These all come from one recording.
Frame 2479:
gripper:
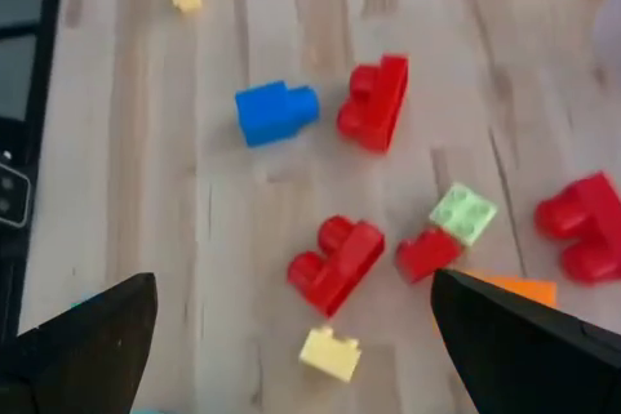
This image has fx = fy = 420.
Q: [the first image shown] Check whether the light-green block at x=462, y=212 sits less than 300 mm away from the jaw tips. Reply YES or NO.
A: YES
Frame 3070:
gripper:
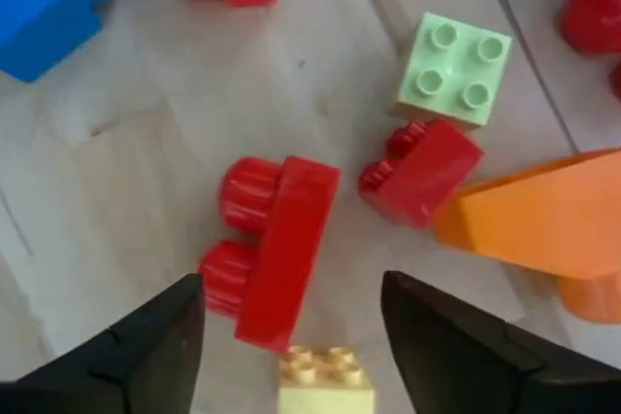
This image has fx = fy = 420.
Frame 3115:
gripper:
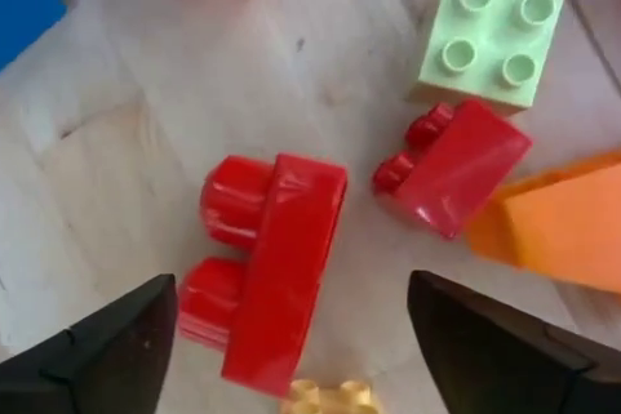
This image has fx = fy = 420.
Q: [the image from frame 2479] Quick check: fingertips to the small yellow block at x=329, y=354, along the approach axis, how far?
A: 110 mm
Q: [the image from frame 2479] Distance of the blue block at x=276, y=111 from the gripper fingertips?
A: 217 mm
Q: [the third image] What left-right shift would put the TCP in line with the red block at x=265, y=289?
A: left 10 mm
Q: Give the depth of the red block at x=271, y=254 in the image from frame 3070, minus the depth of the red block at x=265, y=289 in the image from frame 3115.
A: 26 mm
